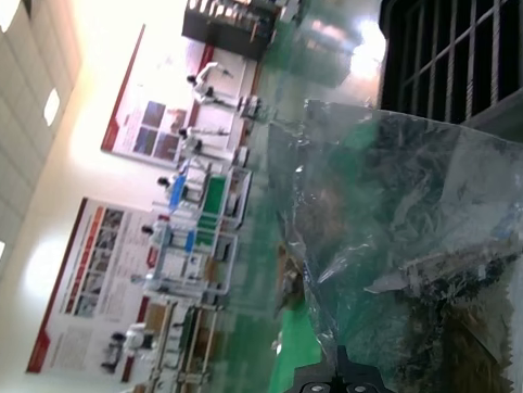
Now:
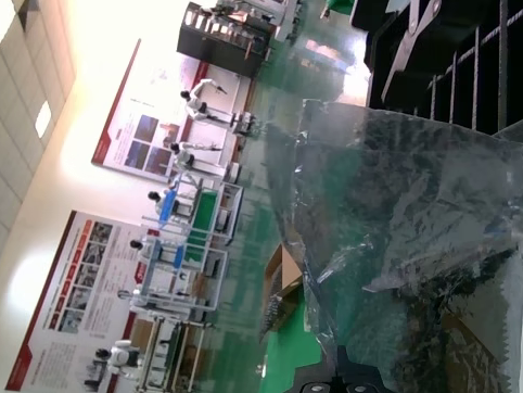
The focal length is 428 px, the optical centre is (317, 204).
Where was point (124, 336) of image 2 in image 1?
[138, 319]
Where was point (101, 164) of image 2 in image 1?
[110, 151]
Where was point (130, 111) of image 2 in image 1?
[137, 97]
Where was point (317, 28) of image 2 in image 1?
[323, 8]
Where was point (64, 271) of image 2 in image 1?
[78, 257]
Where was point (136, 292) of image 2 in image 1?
[148, 277]
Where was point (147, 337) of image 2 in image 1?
[160, 320]
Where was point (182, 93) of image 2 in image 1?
[188, 78]
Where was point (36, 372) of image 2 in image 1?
[54, 356]
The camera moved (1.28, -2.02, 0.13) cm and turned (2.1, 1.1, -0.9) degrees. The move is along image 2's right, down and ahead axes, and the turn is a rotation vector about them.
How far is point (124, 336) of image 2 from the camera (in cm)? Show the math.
Match in image 1: (138, 319)
Lens distortion: small
With the camera's turn undone = (138, 319) rotated by (-2.1, -1.1, 0.9) degrees = (124, 334)
Shift in y = 334 - 336 = -2 px, too small to triangulate
Estimated depth ~ 690.0 cm
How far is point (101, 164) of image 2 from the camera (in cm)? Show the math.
Match in image 1: (110, 151)
Lens distortion: small
With the camera's turn undone = (110, 151) rotated by (-2.1, -1.1, 0.9) degrees = (101, 163)
Shift in y = 163 - 164 = -1 px, too small to triangulate
Estimated depth ~ 725.2 cm
